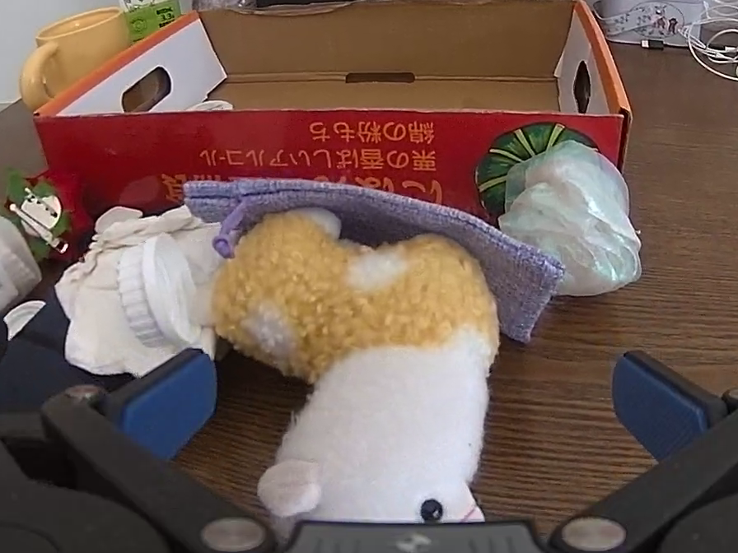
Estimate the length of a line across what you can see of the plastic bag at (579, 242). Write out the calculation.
Physical size ≈ 6.3 cm
Edge pixels: (538, 156), (604, 292)
Apparent size = √((604 - 538)² + (292 - 156)²) = 151 px
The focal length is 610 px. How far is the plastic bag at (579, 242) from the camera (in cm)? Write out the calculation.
Distance = focal length · physical size / apparent size = 610 · 6.3 / 151 = 25.5 cm
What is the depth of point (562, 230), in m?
0.232
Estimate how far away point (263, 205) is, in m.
0.212
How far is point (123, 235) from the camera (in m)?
0.254
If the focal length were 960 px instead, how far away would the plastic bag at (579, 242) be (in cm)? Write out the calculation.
Distance = focal length · physical size / apparent size = 960 · 6.3 / 151 = 40.1 cm
